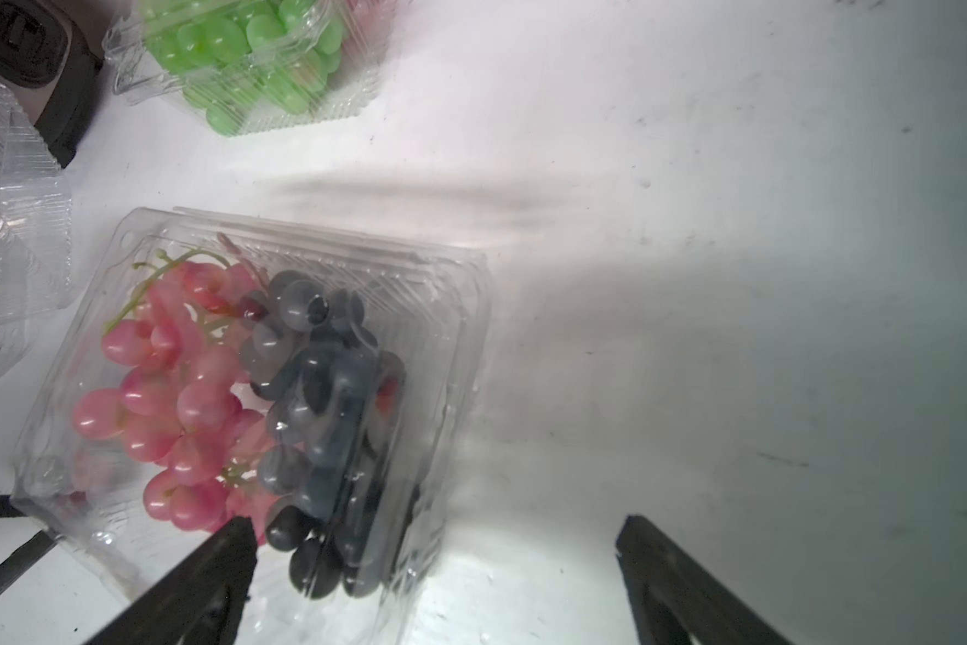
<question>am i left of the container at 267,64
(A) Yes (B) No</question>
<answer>B</answer>
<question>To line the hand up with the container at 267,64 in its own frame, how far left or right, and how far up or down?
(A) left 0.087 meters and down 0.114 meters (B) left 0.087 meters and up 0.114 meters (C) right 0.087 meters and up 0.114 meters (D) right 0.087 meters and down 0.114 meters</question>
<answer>B</answer>
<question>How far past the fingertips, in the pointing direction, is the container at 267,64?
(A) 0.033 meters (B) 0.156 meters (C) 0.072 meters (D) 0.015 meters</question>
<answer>B</answer>
